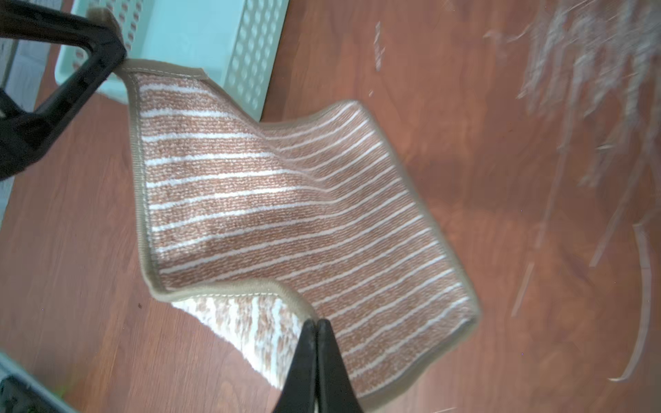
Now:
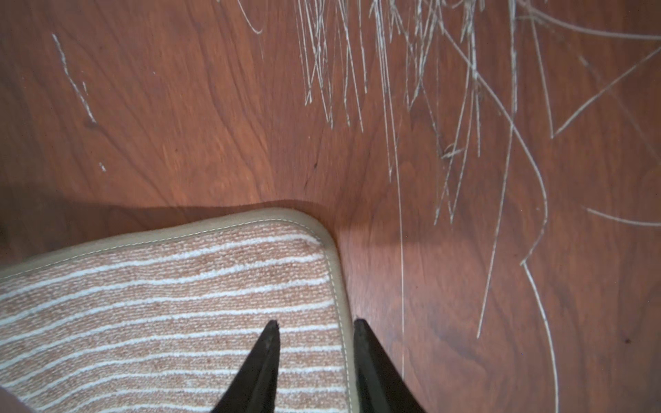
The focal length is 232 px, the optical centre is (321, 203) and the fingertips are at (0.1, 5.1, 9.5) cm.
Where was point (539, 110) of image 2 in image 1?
out of view
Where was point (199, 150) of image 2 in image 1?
[438, 102]
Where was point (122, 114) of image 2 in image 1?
[398, 71]
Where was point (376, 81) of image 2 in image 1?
[567, 97]
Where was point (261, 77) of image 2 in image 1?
[494, 78]
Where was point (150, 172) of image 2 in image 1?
[399, 104]
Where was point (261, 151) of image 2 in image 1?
[479, 113]
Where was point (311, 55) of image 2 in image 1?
[532, 75]
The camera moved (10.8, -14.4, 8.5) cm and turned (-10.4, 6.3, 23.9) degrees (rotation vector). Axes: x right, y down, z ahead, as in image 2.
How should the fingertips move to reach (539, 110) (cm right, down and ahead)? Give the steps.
Same point in image 1: out of view, so can't triangulate
Depth by eye ≈ 10.5 cm
Right of the camera ≈ 9.9 cm
Down from the camera ≈ -3.9 cm
From the fingertips = (right, down, depth) - fingertips = (9.9, -3.9, 10.5) - (0.1, 5.1, 9.5) = (9.8, -9.0, 1.0) cm
Between the fingers? no
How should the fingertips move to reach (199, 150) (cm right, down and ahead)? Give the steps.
Same point in image 1: (438, 102)
Lens distortion: small
Without the rotation = (438, 102) rotated by (10.4, -6.3, -23.9) degrees = (357, 15)
Disparity in x = 357 - 199 = 158 px
Pixels from centre = 357 - 321 = 36 px
Depth = (focal length * move right - pixels from centre * move ahead) / disparity = (232 * 10.8 - 36 * 8.5) / 158 = (2505.6 - 306) / 158 = 2199.6 / 158 = 13.9 cm
Right of the camera ≈ -7.3 cm
Down from the camera ≈ -2.9 cm
From the fingertips = (right, down, depth) - fingertips = (-7.3, -2.9, 13.9) - (0.1, 5.1, 9.5) = (-7.4, -8.0, 4.4) cm
Between the fingers? no
